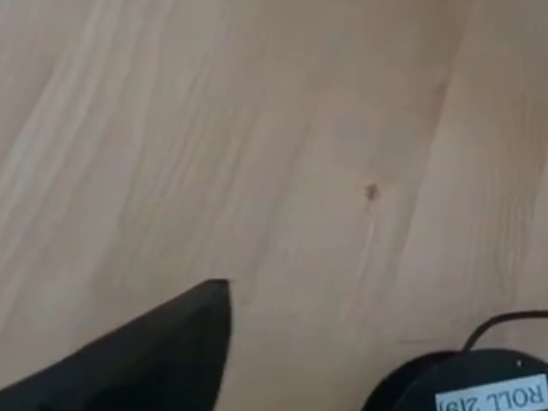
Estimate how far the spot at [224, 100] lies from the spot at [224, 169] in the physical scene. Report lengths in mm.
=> 25 mm
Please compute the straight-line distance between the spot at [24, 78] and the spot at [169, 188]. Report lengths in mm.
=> 60 mm
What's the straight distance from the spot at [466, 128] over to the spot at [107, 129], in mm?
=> 125 mm
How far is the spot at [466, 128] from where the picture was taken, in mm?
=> 199 mm
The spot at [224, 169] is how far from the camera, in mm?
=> 191 mm
